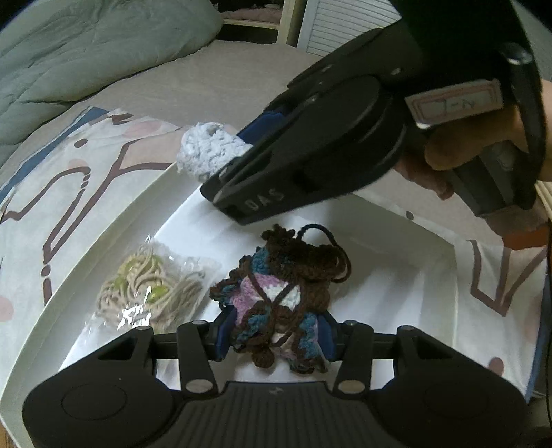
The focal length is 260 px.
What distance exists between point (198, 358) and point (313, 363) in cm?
7.6

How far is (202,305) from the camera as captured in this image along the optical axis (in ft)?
0.63

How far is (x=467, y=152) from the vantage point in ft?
0.21

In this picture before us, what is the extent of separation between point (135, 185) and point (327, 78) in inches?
9.33

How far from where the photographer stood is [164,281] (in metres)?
0.17

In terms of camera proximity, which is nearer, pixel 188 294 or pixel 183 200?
pixel 188 294

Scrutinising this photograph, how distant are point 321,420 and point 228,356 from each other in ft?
0.44

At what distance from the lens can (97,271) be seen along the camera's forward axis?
0.17m

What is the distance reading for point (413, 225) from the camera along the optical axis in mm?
209

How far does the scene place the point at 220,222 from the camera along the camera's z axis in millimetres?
241

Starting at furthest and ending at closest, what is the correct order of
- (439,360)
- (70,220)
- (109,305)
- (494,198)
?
(70,220), (109,305), (494,198), (439,360)

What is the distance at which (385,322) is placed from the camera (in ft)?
0.67

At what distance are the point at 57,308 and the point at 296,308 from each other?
0.557ft

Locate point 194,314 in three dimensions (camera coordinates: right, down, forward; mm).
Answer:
(-63, 47, 186)

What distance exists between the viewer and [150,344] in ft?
0.27

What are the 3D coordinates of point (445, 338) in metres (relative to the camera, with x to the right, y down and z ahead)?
(0.129, 0.065, 0.159)

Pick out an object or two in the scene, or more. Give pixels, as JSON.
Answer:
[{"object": "white louvered door", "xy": [345, 20]}]

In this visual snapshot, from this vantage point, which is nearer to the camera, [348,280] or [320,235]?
[348,280]
